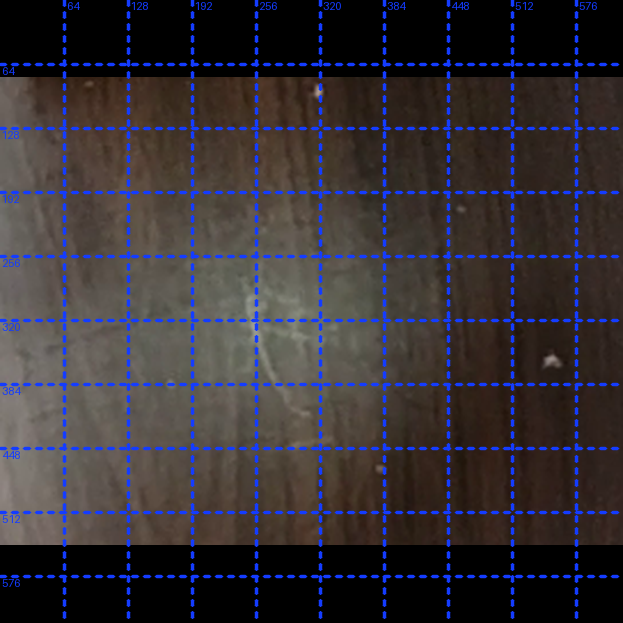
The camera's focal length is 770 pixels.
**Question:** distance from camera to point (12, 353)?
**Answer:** 114 mm

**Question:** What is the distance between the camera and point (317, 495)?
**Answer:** 126 mm

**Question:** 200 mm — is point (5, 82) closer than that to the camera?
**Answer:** yes

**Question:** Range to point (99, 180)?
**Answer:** 116 mm

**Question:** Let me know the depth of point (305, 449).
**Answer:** 125 mm

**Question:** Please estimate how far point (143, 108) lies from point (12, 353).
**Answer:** 44 mm

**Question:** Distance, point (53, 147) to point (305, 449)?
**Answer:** 63 mm

